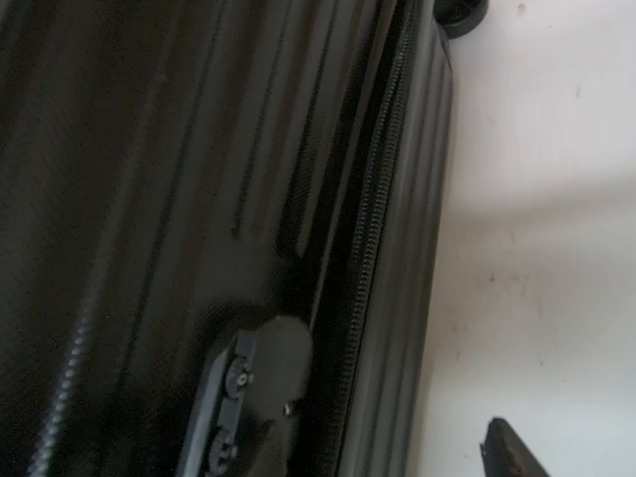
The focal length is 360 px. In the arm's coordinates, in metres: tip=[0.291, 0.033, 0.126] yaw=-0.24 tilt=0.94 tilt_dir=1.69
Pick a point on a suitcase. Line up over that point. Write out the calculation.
Suitcase: at (73, 198)
Spot straight below the gripper: (471, 423)
Gap right in the image ≈ -0.033 m
Gap up in the image ≈ 0.043 m
Image right, in the arm's axes = (cos(yaw), sin(yaw)) = (cos(-0.24), sin(-0.24)) = (0.971, -0.238)
Image up, in the arm's axes = (-sin(yaw), cos(yaw)) = (0.238, 0.971)
Move = gap right * image right + gap up * image up = -0.033 * (0.971, -0.238) + 0.043 * (0.238, 0.971) = (-0.022, 0.050) m
Target = tip + move = (0.291, 0.033) + (-0.022, 0.050) = (0.269, 0.083) m
Length of the move = sqrt((-0.022)^2 + 0.050^2) = 0.055 m
Already lined up (within 0.02 m)? 0.055 >= 0.02, so no
